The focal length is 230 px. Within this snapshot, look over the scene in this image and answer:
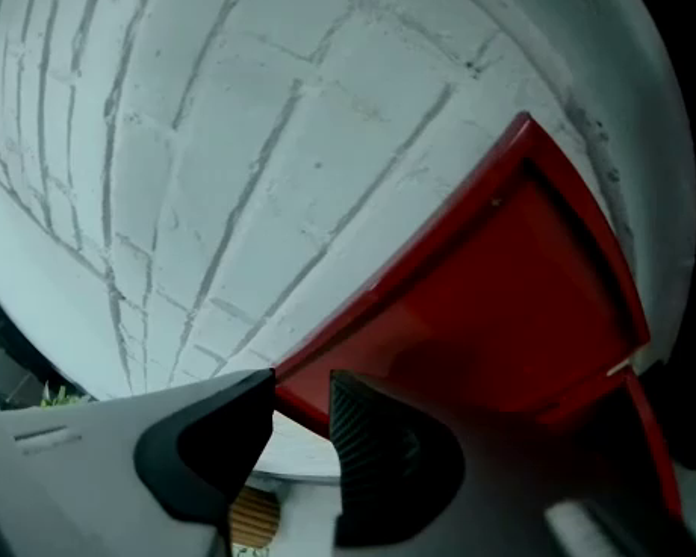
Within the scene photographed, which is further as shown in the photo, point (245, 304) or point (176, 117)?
point (245, 304)

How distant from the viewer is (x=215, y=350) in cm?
26.5

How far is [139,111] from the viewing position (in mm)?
92

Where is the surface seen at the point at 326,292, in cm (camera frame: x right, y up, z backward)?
(-1.8, -1.2, -18.6)

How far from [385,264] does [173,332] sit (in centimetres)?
28.6

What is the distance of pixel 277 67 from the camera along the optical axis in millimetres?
88

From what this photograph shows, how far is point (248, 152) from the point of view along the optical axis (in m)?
0.117

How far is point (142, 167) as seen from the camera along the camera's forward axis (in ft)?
0.385

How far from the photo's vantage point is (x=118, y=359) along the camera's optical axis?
1.195ft

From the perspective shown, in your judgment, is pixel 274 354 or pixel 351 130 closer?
pixel 351 130

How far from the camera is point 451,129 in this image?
10.8 cm

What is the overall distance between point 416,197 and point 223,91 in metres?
0.131

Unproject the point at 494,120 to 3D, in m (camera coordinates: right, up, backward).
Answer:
(0.084, 0.084, -0.103)

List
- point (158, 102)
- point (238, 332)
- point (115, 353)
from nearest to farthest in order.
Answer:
1. point (158, 102)
2. point (238, 332)
3. point (115, 353)

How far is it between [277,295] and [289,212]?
80mm

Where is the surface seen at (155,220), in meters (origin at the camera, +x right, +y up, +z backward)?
(-0.161, 0.048, -0.146)

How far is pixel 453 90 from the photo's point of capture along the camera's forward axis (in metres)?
0.095

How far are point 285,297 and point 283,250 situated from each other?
48mm

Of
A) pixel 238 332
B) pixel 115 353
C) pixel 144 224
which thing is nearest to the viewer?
pixel 144 224

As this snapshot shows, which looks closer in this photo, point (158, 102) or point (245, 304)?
point (158, 102)

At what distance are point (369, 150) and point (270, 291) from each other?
0.445 feet

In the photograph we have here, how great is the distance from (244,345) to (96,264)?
0.222 m

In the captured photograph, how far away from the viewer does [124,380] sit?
0.472m
